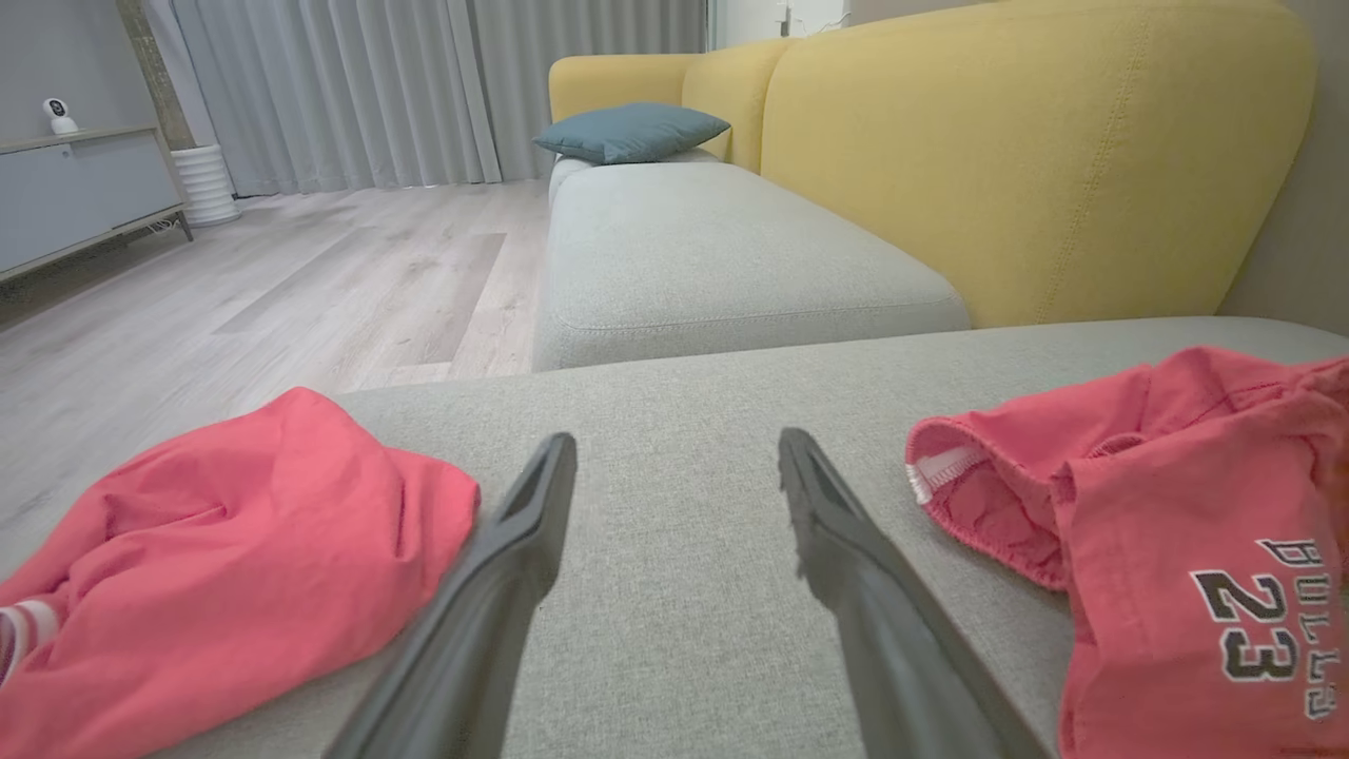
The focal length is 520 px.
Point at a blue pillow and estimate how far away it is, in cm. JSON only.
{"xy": [629, 129], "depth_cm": 155.9}
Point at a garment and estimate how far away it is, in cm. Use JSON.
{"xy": [1159, 497], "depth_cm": 17.7}
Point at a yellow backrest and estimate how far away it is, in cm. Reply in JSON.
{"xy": [1033, 158], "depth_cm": 59.7}
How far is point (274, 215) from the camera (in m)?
2.689
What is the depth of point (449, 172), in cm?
334.6
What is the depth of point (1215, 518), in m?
0.178
